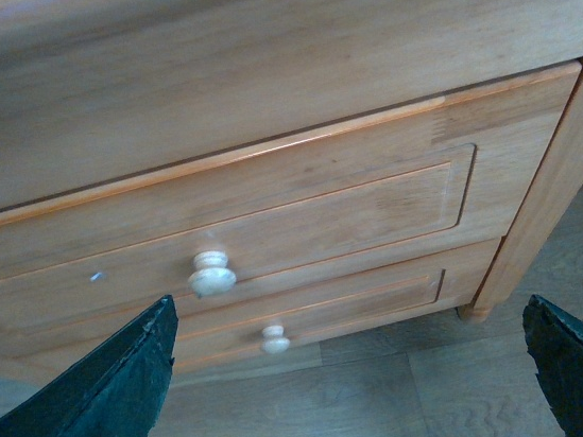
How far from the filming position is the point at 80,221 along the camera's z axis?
19.0 cm

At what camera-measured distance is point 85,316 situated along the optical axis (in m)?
0.272

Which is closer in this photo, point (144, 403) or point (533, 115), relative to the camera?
point (144, 403)

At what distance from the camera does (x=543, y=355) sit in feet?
0.292

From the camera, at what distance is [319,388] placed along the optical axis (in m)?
0.501

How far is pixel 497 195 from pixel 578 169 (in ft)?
0.149

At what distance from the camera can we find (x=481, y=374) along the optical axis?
469 millimetres

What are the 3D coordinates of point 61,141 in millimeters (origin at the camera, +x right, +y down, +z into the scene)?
(-81, -27, 151)

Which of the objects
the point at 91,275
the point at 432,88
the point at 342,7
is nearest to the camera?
the point at 342,7

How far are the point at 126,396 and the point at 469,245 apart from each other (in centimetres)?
25.7

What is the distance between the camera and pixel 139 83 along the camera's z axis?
13.6 cm

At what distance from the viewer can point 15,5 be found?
4.11 inches

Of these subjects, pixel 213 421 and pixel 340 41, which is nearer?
pixel 340 41

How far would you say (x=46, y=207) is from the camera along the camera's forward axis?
17.9cm

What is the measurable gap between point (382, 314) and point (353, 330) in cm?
4.1

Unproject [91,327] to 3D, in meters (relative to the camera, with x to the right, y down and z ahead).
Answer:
(-0.134, 0.073, 0.289)

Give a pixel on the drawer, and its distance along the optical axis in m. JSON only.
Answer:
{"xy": [316, 217], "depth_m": 0.219}

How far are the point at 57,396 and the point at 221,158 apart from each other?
0.383 feet
